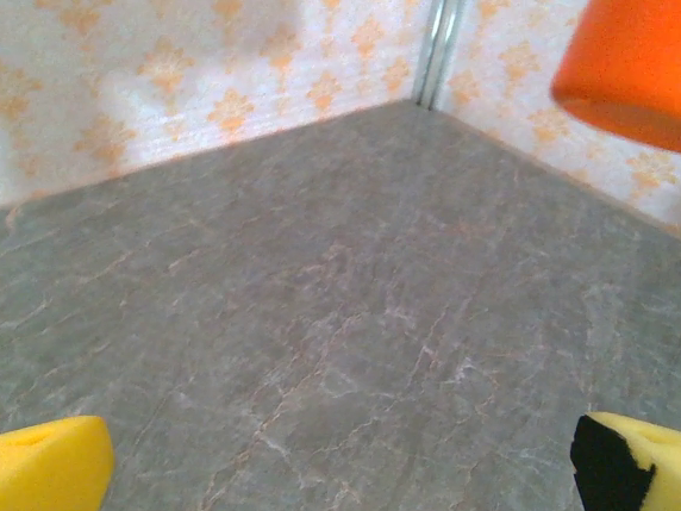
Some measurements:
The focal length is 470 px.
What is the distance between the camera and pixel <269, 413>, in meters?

0.297

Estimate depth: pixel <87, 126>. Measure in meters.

0.440

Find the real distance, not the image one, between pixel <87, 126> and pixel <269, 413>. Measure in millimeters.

329

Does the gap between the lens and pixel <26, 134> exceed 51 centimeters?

No

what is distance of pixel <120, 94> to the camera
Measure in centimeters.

44.6

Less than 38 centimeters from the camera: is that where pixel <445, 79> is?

No

